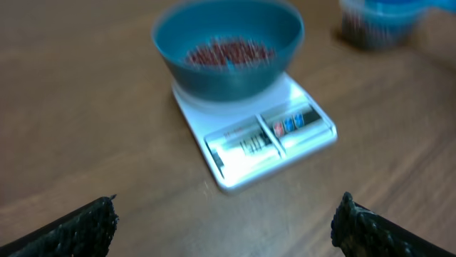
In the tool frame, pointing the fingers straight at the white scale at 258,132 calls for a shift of 3.3 centimetres right and 4.3 centimetres down.
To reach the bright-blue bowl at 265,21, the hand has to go right.
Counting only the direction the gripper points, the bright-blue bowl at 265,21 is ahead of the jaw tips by 27.2 centimetres.
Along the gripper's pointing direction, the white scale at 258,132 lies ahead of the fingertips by 15.7 centimetres.
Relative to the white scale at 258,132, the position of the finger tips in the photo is lower.
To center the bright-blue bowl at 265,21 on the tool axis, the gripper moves 4.9 centimetres right and 6.6 centimetres up.
